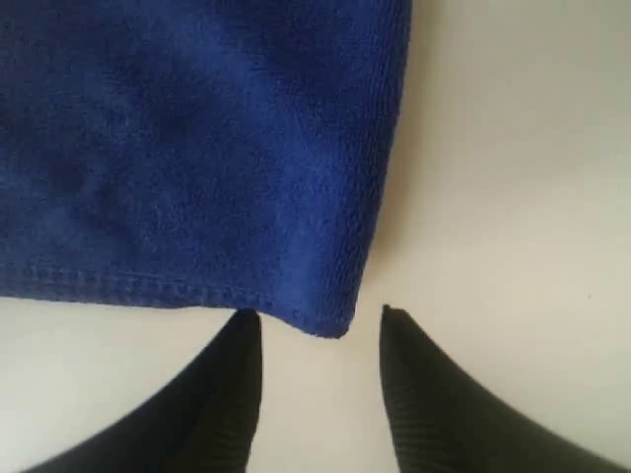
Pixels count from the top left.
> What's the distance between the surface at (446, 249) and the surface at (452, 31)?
Best guess: 2.6 inches.
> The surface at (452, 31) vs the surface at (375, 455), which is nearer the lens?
The surface at (452, 31) is in front.
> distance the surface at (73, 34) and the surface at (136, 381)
Roughly 4.5 inches in a straight line.
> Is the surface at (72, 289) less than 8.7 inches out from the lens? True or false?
true
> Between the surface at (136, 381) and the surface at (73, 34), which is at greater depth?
The surface at (136, 381) lies farther out.
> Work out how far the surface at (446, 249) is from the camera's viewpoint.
The camera is 6.2 inches from the surface at (446, 249).
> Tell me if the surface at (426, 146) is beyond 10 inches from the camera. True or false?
false
